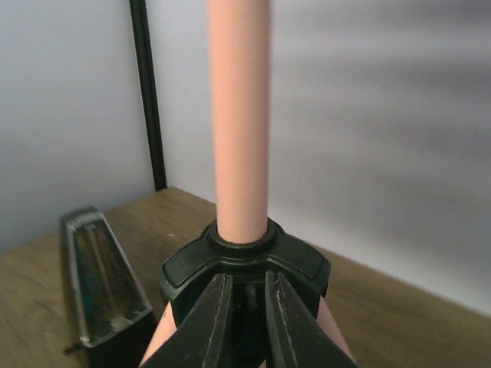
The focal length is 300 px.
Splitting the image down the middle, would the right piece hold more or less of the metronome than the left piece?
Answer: less
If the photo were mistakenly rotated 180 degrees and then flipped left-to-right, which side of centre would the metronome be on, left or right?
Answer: left
